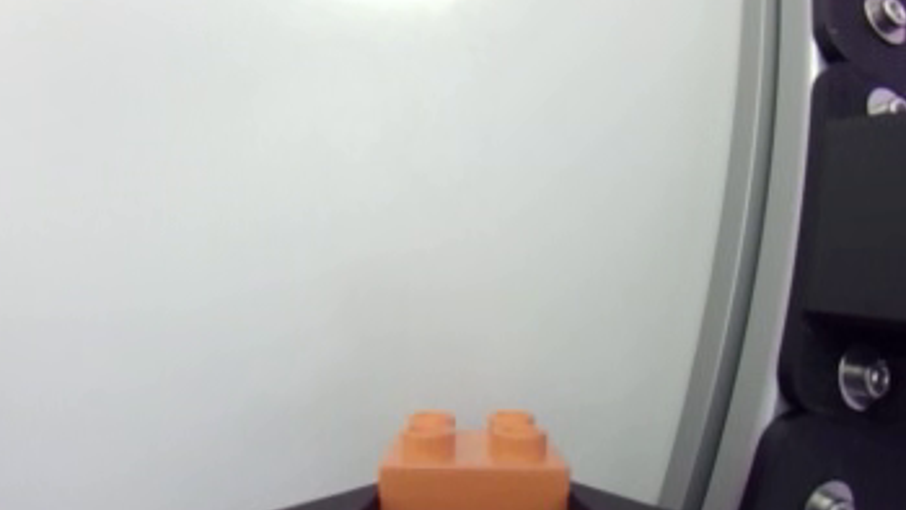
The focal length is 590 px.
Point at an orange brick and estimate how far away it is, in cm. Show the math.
Pixel: (472, 485)
Edge pixels: (379, 490), (568, 490)
Size in the image = 568 − 379 = 189 px
Real size ≈ 3.1 cm
Distance from the camera = focal length × real size / size in the image = 590 × 3.1 / 189 = 9.7 cm
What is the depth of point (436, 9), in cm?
14.0
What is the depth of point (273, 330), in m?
0.139
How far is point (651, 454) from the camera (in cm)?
14.8
